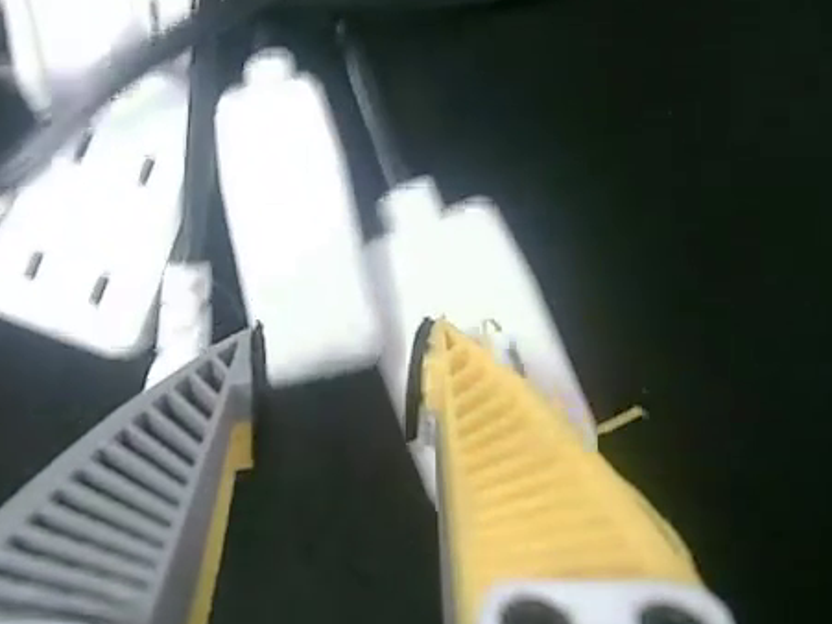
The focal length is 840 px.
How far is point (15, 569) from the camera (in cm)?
8.1
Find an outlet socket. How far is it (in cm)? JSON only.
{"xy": [91, 237], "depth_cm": 15.5}
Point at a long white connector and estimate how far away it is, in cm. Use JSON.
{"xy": [288, 198], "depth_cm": 15.0}
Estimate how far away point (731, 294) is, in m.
0.164
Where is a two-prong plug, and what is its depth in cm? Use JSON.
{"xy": [72, 8], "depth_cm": 15.2}
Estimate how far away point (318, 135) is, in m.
0.153
